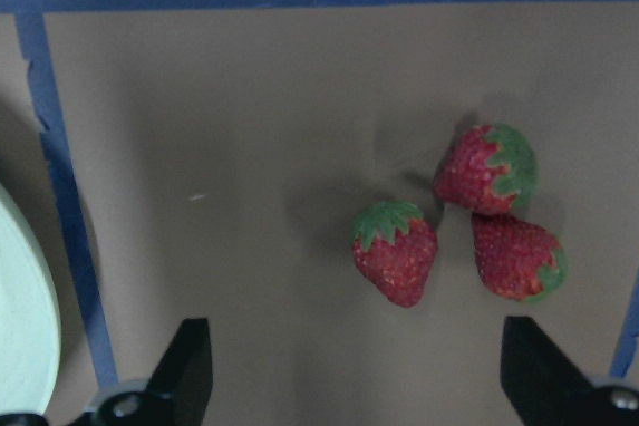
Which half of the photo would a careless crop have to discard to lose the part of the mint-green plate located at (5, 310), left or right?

left

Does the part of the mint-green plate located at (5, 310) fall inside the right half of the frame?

no

